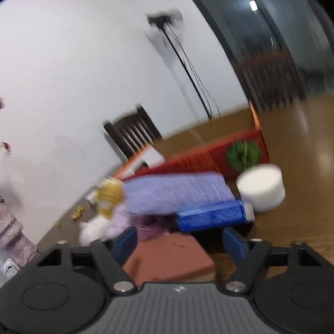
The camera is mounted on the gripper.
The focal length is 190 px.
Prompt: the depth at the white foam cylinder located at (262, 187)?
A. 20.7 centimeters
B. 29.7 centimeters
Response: A

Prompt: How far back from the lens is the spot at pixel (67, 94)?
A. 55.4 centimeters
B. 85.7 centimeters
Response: B

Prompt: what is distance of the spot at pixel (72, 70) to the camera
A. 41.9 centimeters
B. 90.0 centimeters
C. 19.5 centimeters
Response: B

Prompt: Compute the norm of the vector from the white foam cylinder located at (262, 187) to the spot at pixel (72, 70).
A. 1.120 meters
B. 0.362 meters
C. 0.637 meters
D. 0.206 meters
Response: A

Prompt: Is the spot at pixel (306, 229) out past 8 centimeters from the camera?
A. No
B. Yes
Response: B

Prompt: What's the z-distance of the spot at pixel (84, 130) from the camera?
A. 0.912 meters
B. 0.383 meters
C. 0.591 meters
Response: A

